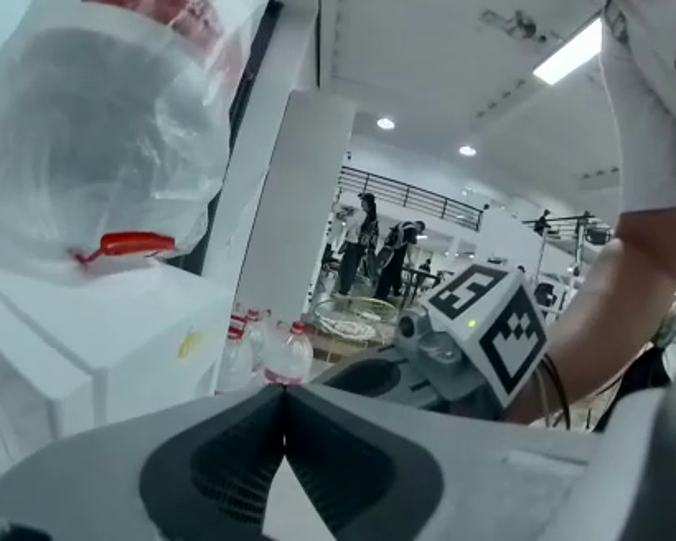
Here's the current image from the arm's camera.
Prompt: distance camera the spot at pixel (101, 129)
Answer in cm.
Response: 14.8 cm.

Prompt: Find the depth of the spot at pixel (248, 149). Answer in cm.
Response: 151.2 cm.

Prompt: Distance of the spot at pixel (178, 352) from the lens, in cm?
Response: 24.8 cm.

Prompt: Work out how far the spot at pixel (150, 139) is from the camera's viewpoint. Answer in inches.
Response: 7.4 in.

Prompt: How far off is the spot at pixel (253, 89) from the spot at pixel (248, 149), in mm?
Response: 489 mm.

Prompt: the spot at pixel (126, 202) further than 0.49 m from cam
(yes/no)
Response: No.

